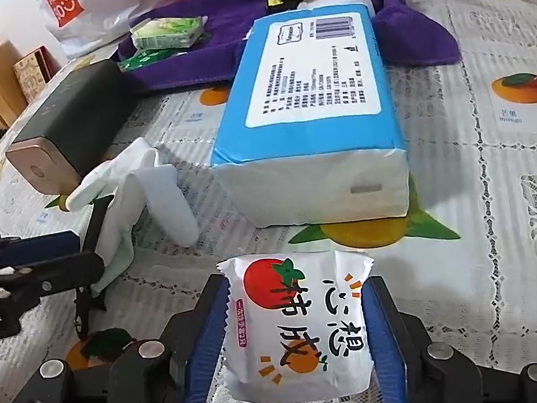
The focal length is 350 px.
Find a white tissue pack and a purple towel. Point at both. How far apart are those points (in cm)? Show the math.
White tissue pack: pixel (309, 145), depth ≈ 14.5 cm
Purple towel: pixel (408, 38), depth ≈ 24.5 cm
Offset across the image ≈ 13.4 cm
Depth offset = 24.5 - 14.5 = 10.0 cm
Total distance = √(offset across the image² + depth offset²) = √(13.4² + 10.0²) = 16.7 cm
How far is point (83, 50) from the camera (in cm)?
50.8
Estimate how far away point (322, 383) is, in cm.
10.2
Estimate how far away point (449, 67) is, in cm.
25.0
